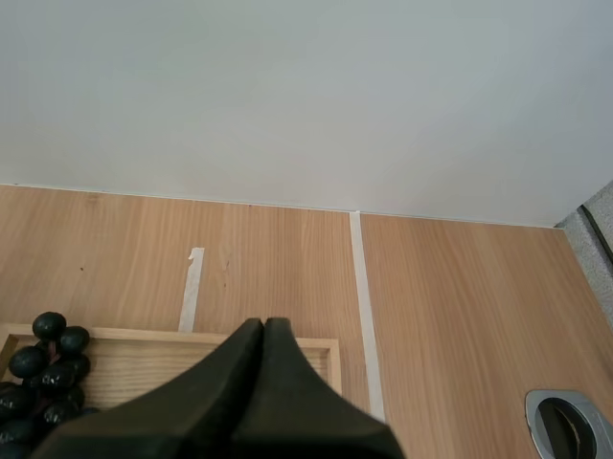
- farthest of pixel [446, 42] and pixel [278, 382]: pixel [446, 42]
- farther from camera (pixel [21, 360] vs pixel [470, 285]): pixel [470, 285]
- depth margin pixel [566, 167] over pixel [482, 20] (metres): 0.125
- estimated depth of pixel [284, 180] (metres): 0.376
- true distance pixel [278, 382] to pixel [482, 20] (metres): 0.272
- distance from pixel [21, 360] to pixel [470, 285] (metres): 0.393
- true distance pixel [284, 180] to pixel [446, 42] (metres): 0.187
